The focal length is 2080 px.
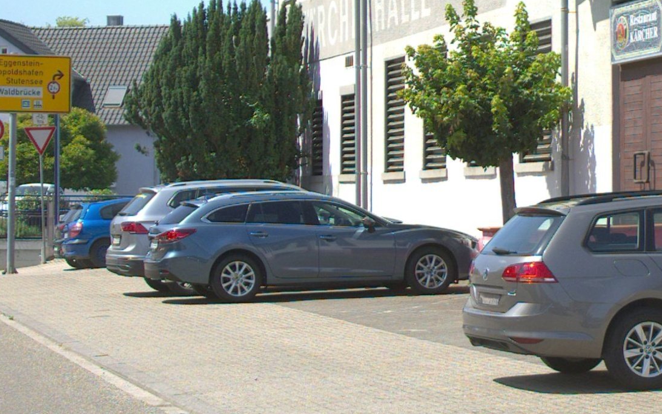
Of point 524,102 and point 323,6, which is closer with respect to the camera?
point 524,102

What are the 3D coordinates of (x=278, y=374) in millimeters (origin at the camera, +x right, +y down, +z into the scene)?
(-431, 1382, 17315)

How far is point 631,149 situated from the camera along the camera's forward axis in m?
27.1

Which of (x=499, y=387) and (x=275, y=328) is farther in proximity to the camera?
(x=275, y=328)

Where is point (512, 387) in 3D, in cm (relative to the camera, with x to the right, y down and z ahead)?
(140, 138, 1593)

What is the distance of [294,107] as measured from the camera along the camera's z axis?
42006 millimetres

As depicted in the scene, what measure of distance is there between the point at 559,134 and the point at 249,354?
33.9ft

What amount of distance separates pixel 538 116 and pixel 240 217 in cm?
427

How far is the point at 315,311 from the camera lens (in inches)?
998

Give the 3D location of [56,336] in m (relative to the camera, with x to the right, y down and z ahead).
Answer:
(-2.96, 1.38, 22.49)

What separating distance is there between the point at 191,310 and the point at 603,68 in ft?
21.6

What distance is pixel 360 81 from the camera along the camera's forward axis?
133ft

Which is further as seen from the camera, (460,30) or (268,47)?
(268,47)

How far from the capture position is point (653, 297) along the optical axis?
606 inches

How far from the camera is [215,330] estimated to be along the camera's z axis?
22721mm

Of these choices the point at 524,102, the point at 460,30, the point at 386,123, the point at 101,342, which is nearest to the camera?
the point at 101,342

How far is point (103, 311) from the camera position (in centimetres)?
2665

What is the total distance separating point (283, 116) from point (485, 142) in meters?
13.4

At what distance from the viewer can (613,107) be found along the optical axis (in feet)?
90.7

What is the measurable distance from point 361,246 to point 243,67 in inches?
526

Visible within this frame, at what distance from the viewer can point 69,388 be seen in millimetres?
16705

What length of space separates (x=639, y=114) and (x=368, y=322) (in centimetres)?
577

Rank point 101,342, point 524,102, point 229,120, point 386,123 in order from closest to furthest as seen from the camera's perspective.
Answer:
point 101,342, point 524,102, point 386,123, point 229,120
